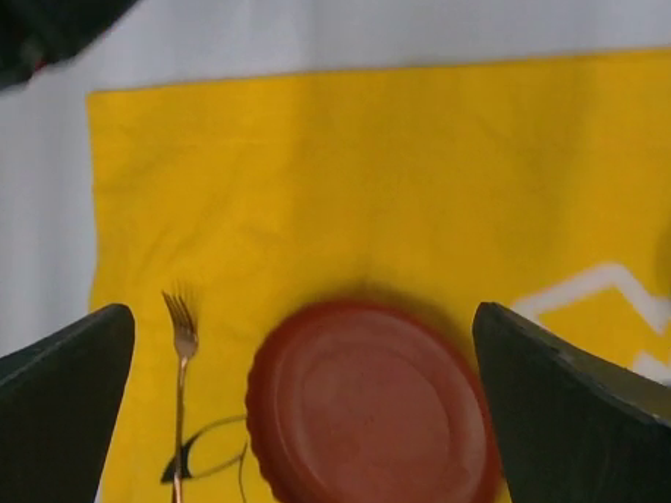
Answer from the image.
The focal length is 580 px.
Question: What is the depth value of the point at 296,141? Give it in inches. Leave out the unit.
Answer: 14.9

Question: What is the depth value of the point at 356,148? Give it in inches. Leave out the unit.
Answer: 14.1

Question: What is the depth value of the point at 243,474? Give it in inches. Leave out the unit.
Answer: 17.2

Question: What is the depth value of the plate near 372,428? Give it in inches. Leave out the unit.
Answer: 14.9

Question: What is the depth value of the point at 478,258? Give it in inches. Leave out the unit.
Answer: 13.1

